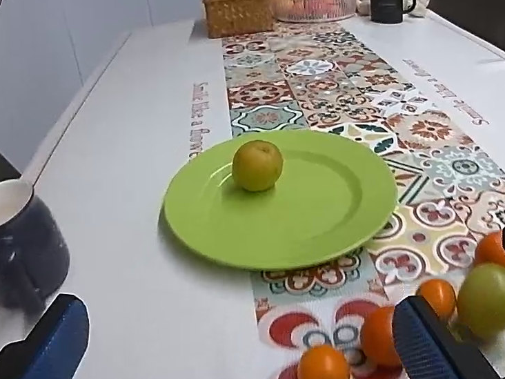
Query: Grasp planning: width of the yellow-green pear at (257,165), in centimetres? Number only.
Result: 4.8
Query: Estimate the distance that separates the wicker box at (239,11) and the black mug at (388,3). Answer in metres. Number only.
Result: 0.366
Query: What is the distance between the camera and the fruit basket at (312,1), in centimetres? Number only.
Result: 96.8
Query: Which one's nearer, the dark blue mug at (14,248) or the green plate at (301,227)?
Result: dark blue mug
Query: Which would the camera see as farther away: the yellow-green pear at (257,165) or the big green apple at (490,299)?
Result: yellow-green pear
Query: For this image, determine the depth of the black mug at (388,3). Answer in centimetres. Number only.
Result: 92.1
